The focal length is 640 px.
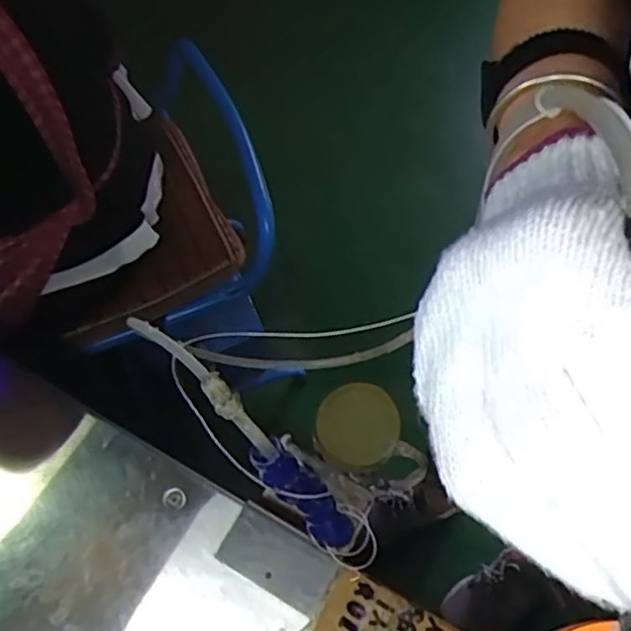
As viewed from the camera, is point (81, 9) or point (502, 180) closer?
point (502, 180)

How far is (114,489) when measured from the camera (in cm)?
50.5

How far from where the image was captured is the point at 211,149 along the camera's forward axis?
3.932 feet

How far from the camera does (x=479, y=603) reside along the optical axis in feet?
3.580

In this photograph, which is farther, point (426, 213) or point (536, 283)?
point (426, 213)

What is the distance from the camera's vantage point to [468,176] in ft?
6.090

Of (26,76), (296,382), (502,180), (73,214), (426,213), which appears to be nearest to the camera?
(502,180)

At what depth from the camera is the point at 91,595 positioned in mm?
479

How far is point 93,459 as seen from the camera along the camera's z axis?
1.678 ft

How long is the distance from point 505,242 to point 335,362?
0.340 m

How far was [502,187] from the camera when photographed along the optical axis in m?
0.245

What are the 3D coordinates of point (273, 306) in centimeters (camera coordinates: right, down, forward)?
(-9.6, -2.0, 146.4)

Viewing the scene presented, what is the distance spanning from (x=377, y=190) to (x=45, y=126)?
1190 mm

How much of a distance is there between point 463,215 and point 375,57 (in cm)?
64.8

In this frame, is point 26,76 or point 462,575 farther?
point 462,575

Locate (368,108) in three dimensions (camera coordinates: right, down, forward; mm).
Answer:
(121, -470, 1459)

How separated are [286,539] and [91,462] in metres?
0.166

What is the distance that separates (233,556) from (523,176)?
36.9 cm

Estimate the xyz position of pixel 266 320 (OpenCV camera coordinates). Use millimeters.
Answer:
(-112, 12, 1473)

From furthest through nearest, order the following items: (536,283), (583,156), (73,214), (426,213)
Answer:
1. (426,213)
2. (73,214)
3. (583,156)
4. (536,283)

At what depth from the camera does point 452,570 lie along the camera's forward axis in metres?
1.134

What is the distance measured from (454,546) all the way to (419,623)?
2.374ft

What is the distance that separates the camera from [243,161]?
1.275 metres
